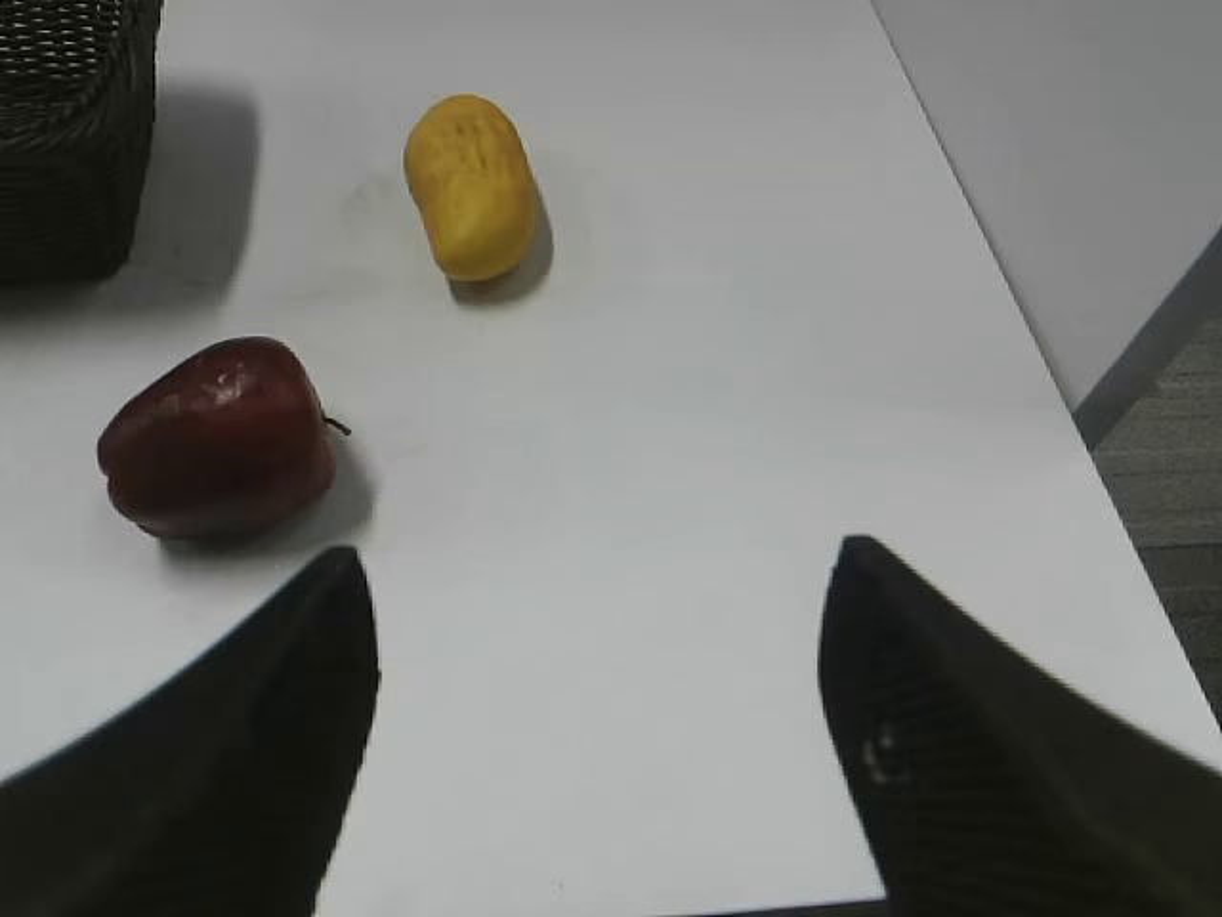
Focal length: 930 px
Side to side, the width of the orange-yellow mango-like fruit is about 6.0 centimeters.
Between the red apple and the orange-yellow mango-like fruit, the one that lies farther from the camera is the orange-yellow mango-like fruit.
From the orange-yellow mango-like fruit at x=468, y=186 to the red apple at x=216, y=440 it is 18.6 centimeters.
